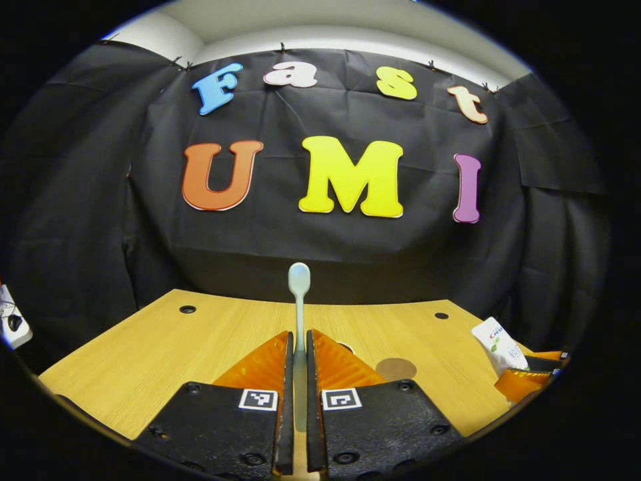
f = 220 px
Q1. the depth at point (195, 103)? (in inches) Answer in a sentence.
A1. Relative to the camera, point (195, 103) sits at a depth of 23.7 in.

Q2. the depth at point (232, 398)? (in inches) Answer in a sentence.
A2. Relative to the camera, point (232, 398) sits at a depth of 2.0 in.

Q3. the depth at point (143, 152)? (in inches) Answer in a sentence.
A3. Relative to the camera, point (143, 152) sits at a depth of 20.5 in.

